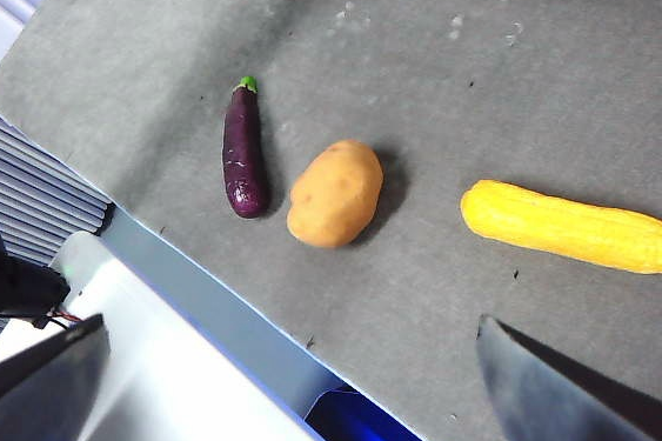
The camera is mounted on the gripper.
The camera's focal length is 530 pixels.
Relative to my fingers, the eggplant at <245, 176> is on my left.
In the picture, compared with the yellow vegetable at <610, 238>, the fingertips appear lower.
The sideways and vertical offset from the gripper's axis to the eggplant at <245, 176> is 2 inches left and 2 inches down.
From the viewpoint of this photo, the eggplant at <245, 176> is 19 inches away.
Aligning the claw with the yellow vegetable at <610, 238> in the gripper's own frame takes 7 inches right and 2 inches down.
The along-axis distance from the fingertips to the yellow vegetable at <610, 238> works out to 7 inches.
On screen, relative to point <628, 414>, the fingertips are higher.
